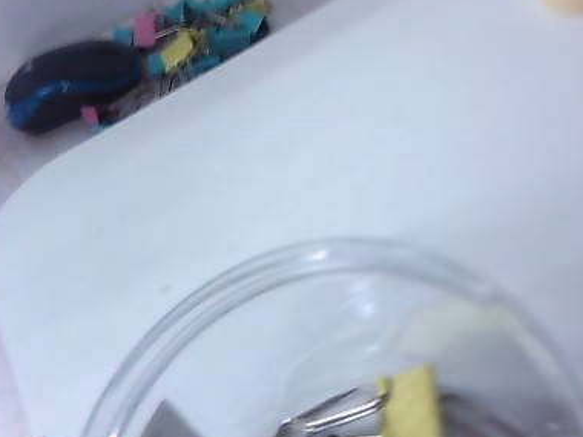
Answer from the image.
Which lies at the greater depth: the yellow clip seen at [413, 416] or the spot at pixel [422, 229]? the spot at pixel [422, 229]
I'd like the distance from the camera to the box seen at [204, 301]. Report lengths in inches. roughly 6.5 inches
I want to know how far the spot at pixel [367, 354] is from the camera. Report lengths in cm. roughly 20.3 centimetres
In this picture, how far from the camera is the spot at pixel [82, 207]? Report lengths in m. roughly 0.311 metres
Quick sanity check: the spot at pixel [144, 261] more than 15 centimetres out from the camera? yes
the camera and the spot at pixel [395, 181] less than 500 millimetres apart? yes
